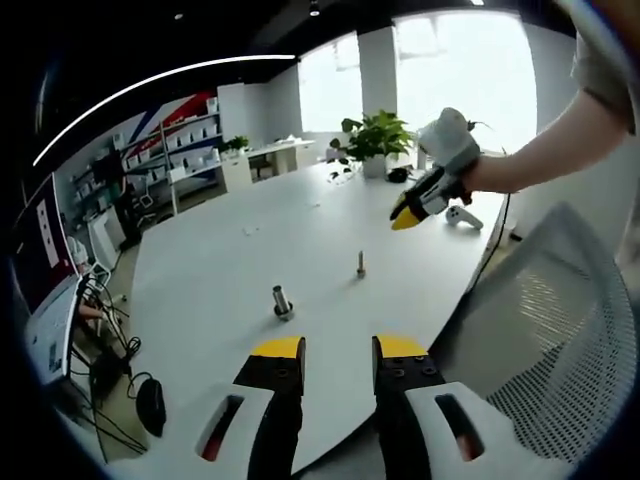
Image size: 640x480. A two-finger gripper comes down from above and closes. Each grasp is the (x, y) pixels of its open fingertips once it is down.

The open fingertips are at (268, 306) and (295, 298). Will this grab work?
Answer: Yes

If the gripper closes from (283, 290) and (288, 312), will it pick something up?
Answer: Yes

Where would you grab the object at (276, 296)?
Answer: [[271, 309], [291, 295]]

